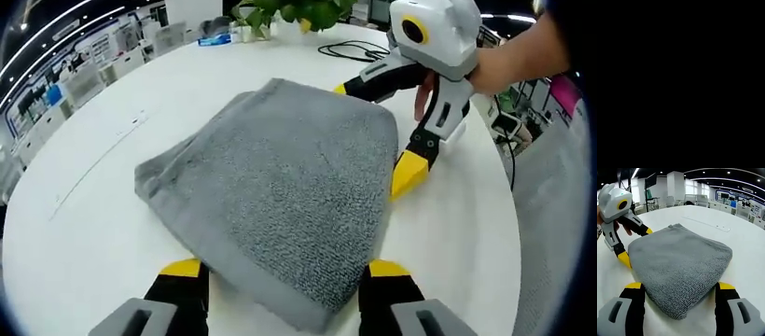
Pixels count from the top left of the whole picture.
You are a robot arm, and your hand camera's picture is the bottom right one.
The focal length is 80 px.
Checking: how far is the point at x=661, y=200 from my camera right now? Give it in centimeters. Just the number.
396.0
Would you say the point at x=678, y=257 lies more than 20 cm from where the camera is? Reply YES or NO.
NO
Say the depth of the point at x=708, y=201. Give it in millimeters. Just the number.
2283
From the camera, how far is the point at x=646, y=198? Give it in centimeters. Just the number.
141.1
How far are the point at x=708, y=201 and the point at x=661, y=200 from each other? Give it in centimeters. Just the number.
314.9
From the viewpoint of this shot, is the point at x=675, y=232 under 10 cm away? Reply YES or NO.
NO
